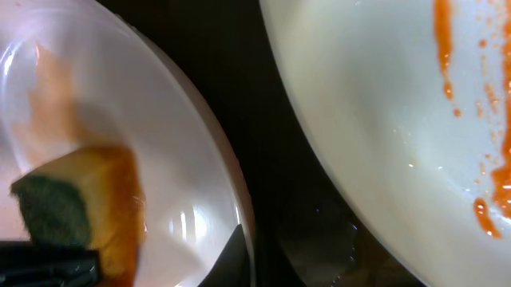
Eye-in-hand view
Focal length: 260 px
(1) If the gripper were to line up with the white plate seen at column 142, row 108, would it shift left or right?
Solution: left
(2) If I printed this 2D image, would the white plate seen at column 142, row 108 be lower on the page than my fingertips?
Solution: no
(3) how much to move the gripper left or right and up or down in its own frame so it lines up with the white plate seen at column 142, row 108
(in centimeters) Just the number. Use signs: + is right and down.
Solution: (-4.3, -4.1)
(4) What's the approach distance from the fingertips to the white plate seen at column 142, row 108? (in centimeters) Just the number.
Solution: 2.6
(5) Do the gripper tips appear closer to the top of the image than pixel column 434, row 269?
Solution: yes
